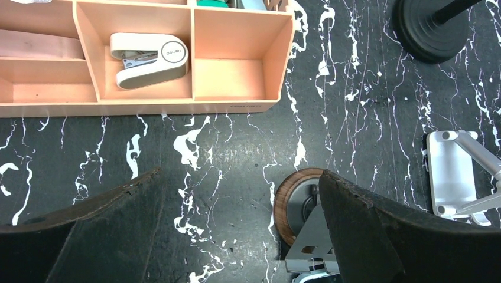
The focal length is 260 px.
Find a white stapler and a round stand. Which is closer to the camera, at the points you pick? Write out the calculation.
White stapler: at (152, 53), depth ≈ 22.2 cm
Round stand: at (432, 39), depth ≈ 33.4 cm
Comparison: 22.2 < 33.4
Closer: white stapler
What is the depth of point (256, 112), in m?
0.28
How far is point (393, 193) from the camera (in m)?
0.31
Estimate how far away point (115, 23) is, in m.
0.20
